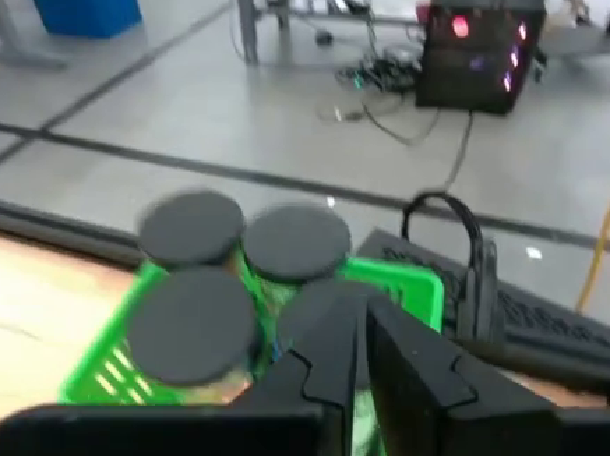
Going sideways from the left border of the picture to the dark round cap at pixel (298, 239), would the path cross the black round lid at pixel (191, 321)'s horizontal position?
yes

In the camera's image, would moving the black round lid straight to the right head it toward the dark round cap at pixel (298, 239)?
yes

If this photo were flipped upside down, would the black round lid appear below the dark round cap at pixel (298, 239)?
no

